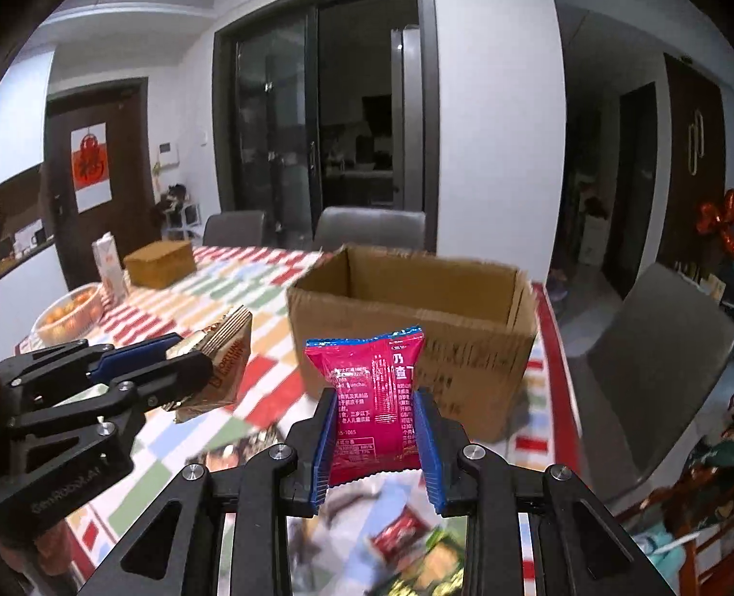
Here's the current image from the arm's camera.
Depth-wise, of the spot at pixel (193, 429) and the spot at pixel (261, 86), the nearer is the spot at pixel (193, 429).
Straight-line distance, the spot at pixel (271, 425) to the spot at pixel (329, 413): 9.5in.
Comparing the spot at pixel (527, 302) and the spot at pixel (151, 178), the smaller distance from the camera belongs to the spot at pixel (527, 302).
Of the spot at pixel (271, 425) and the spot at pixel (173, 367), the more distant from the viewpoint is the spot at pixel (271, 425).
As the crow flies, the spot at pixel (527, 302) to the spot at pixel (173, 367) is 11.1in.
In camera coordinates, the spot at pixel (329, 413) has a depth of 3.8in.
